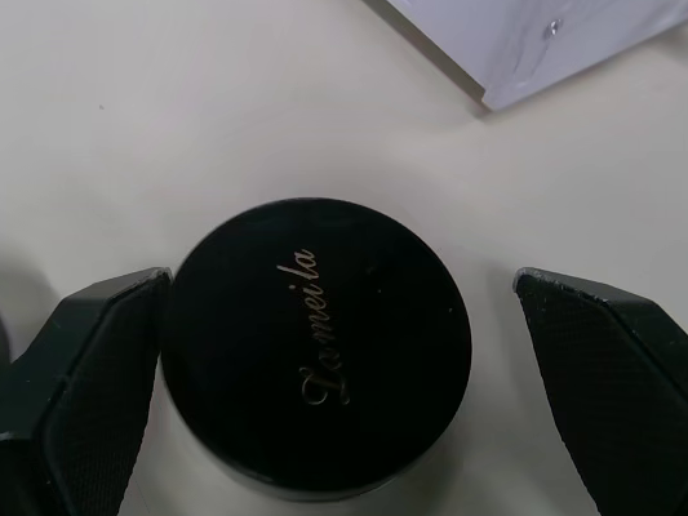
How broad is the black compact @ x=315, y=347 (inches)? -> 2.1 in
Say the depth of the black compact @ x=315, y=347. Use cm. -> 8.8 cm
